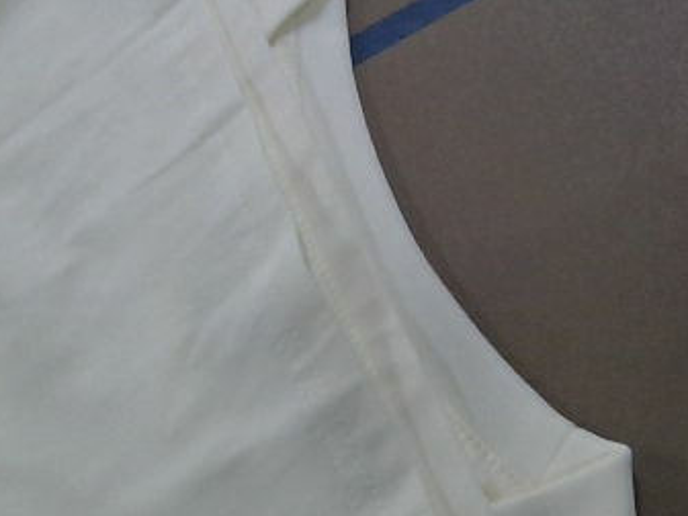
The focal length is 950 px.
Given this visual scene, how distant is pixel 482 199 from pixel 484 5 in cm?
6.0

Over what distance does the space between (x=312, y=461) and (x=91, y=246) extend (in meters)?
0.101

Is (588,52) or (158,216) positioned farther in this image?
(158,216)

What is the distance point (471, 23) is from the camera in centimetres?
26.8

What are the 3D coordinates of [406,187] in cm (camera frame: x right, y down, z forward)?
(1.7, -1.9, 25.9)

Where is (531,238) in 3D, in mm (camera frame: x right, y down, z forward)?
(48, -5, 239)

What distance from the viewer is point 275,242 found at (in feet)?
0.872

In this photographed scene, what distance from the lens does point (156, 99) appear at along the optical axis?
0.301m

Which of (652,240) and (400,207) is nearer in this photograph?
(652,240)

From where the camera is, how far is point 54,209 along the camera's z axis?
30.2cm

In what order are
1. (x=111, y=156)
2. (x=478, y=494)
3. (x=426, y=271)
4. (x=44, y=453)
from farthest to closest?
(x=111, y=156) → (x=44, y=453) → (x=426, y=271) → (x=478, y=494)

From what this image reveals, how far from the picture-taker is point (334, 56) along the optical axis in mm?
281

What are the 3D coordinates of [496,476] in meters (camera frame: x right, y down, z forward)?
(0.036, 0.051, 0.220)

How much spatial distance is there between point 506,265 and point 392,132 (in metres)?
0.054

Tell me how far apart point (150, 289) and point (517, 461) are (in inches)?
4.69

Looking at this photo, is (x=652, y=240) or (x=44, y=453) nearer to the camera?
(x=652, y=240)

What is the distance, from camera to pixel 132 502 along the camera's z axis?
10.16 inches

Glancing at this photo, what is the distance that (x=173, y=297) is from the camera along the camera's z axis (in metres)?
0.274

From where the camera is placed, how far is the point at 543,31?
0.257 m

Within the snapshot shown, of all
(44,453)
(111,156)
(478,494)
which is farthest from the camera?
(111,156)

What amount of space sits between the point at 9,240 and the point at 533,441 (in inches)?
7.02

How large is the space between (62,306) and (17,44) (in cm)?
10.5

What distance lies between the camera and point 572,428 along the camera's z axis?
0.218 meters
